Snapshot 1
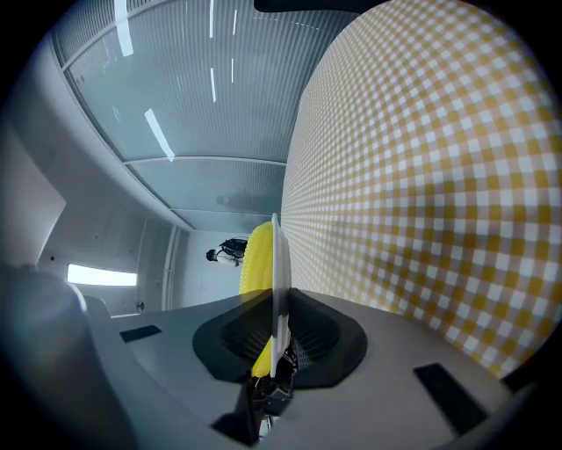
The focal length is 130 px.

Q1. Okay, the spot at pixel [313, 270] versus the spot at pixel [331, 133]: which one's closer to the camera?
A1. the spot at pixel [331, 133]

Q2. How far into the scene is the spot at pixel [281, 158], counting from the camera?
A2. 101.4 centimeters

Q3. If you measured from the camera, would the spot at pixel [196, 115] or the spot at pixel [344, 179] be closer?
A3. the spot at pixel [344, 179]

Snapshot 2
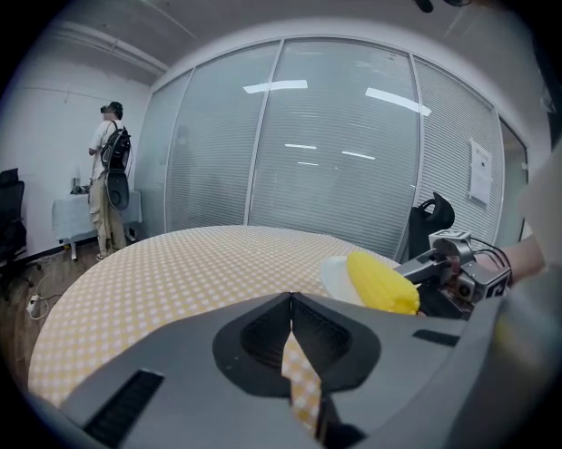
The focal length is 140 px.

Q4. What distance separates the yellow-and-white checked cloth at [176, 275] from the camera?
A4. 23.9 centimeters

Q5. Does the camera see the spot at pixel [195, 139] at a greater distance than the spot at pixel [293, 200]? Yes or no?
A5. yes

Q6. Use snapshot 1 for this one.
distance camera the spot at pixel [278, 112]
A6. 65.4 centimeters

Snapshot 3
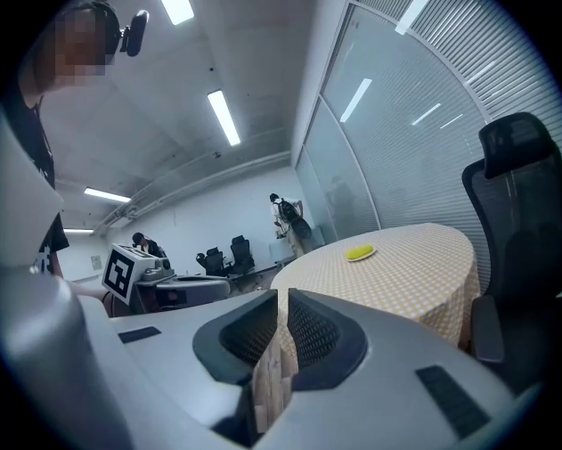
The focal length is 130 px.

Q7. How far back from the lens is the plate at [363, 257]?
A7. 56.0 centimeters

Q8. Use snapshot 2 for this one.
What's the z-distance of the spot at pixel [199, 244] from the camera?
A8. 40.2 centimeters

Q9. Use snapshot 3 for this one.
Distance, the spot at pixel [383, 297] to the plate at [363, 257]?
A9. 30.8 centimeters

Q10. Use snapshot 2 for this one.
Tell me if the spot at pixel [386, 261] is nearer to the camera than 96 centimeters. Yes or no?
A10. yes

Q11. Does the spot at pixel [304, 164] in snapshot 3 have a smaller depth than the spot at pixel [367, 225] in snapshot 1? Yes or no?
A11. no

